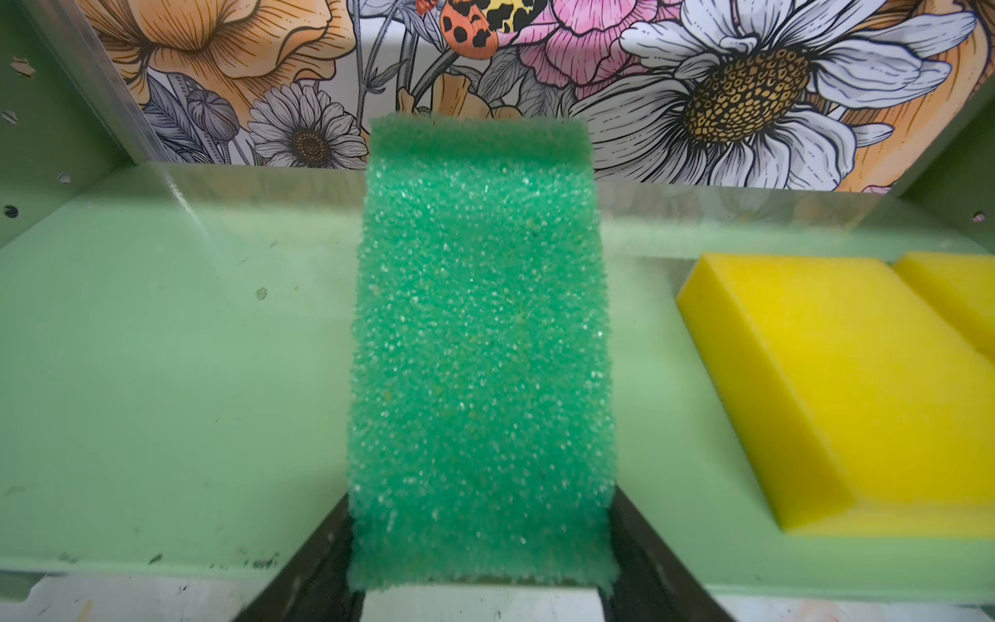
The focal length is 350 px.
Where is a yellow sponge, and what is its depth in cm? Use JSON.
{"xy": [855, 387], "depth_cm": 9.8}
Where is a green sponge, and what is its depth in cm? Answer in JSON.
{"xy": [502, 383], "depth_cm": 8.3}
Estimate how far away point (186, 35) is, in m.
0.329
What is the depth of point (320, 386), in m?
0.125
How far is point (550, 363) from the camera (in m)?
0.084
